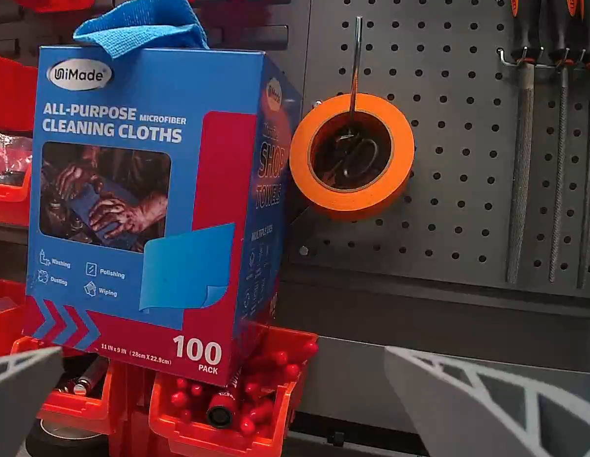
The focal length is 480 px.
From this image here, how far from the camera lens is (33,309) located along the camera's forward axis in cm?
35.8

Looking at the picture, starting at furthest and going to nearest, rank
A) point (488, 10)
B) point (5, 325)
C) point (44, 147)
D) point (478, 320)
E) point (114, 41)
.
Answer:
1. point (478, 320)
2. point (488, 10)
3. point (5, 325)
4. point (44, 147)
5. point (114, 41)

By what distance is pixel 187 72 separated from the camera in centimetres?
31.8

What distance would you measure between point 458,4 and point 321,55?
0.145 m

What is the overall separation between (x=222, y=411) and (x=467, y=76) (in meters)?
0.384

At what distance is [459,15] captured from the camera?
1.555 feet

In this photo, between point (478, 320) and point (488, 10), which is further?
point (478, 320)

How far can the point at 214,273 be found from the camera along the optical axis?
13.00 inches

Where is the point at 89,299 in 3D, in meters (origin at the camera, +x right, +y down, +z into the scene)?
(-0.156, 0.055, 0.347)

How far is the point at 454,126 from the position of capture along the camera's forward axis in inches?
18.86

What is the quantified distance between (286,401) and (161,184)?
178 mm

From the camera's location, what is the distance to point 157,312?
1.115 ft

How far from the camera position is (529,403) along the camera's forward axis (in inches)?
3.09

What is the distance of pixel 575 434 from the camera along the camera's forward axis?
0.072 metres

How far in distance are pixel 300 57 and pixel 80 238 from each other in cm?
30.1

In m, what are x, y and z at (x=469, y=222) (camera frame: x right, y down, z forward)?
(0.171, -0.006, 0.479)

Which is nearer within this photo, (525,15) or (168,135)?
(168,135)

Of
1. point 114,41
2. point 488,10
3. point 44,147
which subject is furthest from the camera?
point 488,10

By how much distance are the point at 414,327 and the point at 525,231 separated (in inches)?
5.87

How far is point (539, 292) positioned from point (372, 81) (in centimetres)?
26.2

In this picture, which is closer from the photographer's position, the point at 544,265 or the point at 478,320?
the point at 544,265

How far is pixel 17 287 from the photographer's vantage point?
0.539 m

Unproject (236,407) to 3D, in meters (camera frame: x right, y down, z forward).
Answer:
(-0.040, 0.128, 0.336)
